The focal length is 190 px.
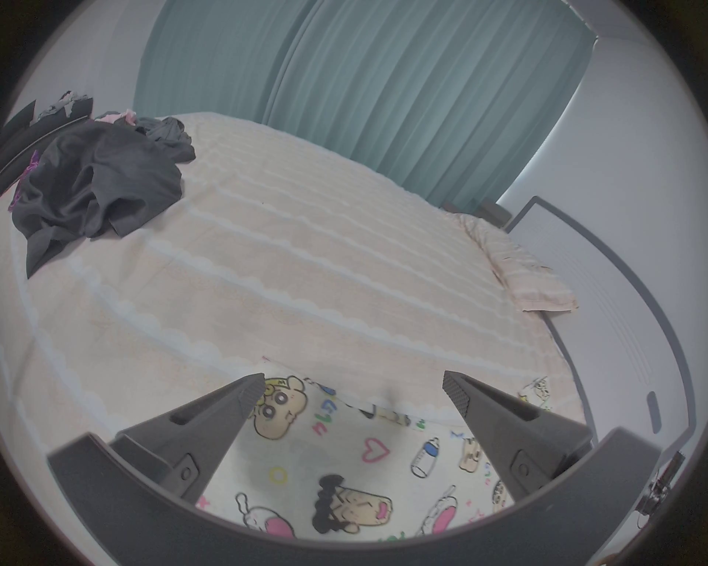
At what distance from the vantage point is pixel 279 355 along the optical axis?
0.141m

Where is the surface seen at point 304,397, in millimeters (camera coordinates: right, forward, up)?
(-35, 125, -83)

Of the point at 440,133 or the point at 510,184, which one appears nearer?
the point at 440,133

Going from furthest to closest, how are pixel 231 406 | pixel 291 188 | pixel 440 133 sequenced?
pixel 440 133
pixel 291 188
pixel 231 406

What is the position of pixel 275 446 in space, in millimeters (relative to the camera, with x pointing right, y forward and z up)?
(-50, 95, -106)

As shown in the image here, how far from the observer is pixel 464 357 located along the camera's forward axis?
0.772 ft

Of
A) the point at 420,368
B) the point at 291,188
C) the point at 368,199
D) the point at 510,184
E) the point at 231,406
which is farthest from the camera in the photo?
the point at 510,184

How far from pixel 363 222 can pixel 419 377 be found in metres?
0.307

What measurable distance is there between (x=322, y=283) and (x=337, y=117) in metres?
1.240

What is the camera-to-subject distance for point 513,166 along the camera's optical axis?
1006 mm

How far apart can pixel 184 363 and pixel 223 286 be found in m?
0.077

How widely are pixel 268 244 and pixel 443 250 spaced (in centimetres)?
45.0

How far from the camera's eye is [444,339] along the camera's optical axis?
0.244 meters

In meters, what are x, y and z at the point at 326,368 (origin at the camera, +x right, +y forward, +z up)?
(-0.023, 0.152, -0.072)

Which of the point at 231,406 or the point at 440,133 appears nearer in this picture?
the point at 231,406

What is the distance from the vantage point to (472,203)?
4.199ft

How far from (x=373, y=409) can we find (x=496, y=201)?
1.699 m

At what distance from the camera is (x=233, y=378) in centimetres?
11.4

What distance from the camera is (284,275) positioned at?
20.1cm

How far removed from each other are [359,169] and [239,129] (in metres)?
0.545

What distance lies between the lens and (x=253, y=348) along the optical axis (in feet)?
0.444

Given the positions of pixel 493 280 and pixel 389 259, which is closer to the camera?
pixel 389 259

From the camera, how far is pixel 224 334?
0.430 ft
